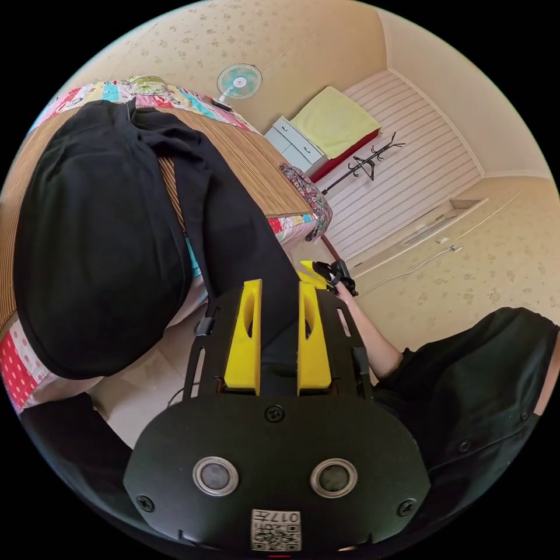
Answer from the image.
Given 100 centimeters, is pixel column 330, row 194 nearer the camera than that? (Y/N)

N

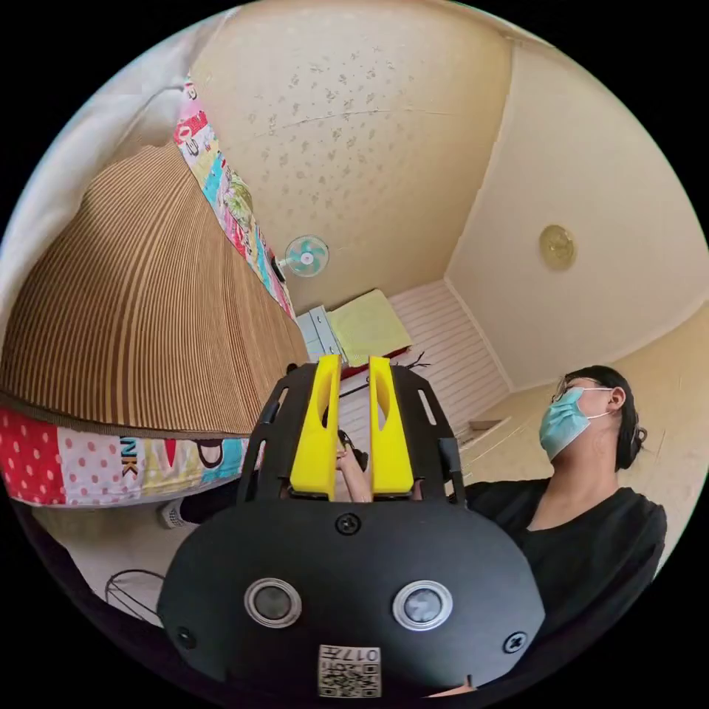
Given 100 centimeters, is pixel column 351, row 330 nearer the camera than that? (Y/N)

N

